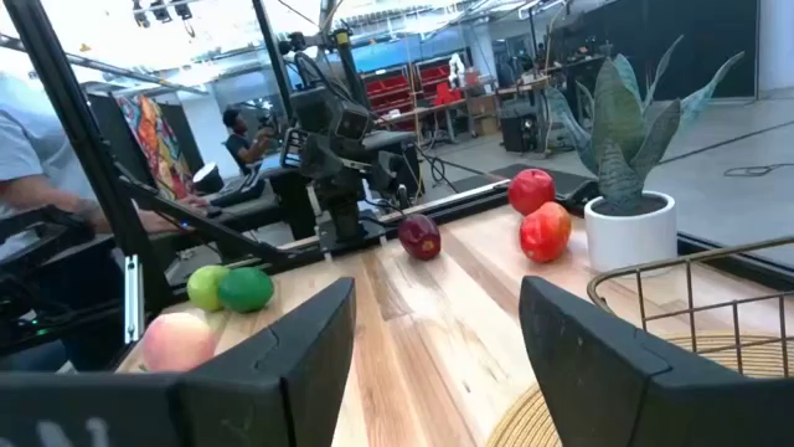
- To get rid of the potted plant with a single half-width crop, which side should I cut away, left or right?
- right
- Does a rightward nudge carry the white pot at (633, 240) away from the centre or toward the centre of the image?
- away from the centre
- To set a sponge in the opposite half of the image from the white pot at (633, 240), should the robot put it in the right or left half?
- left
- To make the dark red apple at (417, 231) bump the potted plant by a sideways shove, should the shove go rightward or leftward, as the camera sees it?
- rightward
